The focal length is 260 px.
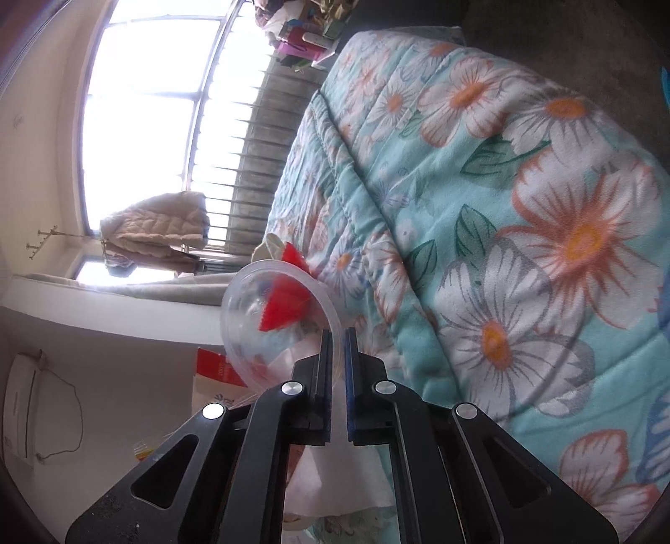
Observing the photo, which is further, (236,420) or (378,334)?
(378,334)

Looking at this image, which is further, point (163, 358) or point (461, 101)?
point (163, 358)

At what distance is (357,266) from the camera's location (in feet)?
0.583

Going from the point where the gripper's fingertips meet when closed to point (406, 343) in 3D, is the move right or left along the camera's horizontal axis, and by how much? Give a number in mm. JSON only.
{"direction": "right", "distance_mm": 33}

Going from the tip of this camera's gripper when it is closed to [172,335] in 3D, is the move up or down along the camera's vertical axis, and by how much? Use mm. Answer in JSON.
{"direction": "down", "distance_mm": 282}

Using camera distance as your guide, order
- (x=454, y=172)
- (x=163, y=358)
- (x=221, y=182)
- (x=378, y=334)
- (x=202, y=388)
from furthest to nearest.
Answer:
1. (x=221, y=182)
2. (x=163, y=358)
3. (x=202, y=388)
4. (x=378, y=334)
5. (x=454, y=172)

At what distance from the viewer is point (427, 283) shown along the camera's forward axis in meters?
0.128

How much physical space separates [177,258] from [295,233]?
178.1 centimetres

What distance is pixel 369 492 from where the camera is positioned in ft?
0.404

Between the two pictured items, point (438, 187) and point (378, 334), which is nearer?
point (438, 187)

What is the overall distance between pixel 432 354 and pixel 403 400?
50mm

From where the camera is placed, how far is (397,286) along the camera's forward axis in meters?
0.141

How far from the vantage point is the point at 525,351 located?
0.251 feet

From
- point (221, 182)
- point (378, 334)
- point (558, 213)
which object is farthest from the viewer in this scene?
point (221, 182)

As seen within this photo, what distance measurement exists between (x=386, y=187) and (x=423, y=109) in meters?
0.060

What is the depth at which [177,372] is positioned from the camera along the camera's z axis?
3.945ft

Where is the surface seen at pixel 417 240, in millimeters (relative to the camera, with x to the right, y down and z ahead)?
(41, -20, 137)

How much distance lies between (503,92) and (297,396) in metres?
0.156

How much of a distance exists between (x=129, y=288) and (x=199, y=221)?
2.510 feet

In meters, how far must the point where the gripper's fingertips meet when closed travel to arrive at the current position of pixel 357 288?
0.055

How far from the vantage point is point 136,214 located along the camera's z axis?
1541 millimetres

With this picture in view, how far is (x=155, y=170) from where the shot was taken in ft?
5.547

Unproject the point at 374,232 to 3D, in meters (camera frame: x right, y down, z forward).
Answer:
(0.021, -0.029, 0.167)

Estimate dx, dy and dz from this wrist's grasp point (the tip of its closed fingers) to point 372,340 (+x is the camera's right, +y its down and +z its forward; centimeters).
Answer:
(1.7, 0.4, 2.7)

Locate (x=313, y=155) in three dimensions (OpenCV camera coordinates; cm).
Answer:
(-3.4, -13.9, 27.3)

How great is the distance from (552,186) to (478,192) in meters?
0.037

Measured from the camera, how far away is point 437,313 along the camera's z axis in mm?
120
